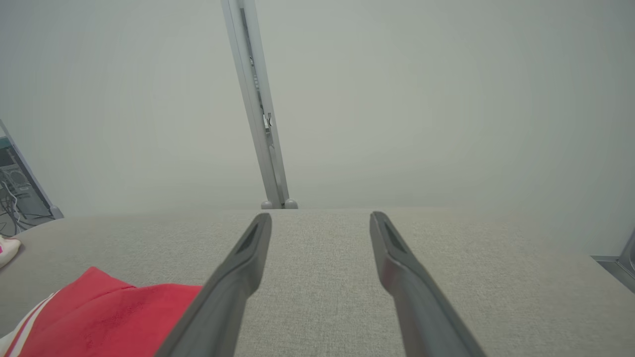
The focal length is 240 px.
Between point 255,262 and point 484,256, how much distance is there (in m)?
0.31

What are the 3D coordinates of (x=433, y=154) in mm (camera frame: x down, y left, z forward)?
(-110, -294, 612)

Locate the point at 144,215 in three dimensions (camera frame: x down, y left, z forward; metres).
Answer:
(0.036, 0.359, 0.503)

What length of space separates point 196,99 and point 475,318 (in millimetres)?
745

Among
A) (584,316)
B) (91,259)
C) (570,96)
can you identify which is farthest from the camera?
(570,96)

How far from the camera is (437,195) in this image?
657 millimetres

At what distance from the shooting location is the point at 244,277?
7.7cm

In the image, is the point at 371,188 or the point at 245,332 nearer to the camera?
the point at 245,332

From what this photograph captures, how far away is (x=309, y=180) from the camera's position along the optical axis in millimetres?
722

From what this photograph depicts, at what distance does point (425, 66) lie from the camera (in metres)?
0.53

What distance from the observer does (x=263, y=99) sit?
0.64 metres

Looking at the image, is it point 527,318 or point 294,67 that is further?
point 294,67

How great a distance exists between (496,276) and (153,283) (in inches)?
15.57

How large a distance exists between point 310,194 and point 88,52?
0.73 meters

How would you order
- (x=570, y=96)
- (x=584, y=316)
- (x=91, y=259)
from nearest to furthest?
(x=584, y=316)
(x=91, y=259)
(x=570, y=96)

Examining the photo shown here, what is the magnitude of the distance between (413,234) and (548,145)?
47.6 cm

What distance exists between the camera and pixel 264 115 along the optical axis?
658 millimetres

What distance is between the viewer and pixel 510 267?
10.68 inches

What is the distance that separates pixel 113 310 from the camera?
20.4 cm

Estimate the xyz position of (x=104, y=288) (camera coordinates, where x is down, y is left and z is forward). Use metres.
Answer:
(0.095, 0.224, 0.250)

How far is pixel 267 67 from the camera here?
1.962ft

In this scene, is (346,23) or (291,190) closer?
(346,23)

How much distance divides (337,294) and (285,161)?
0.51 meters
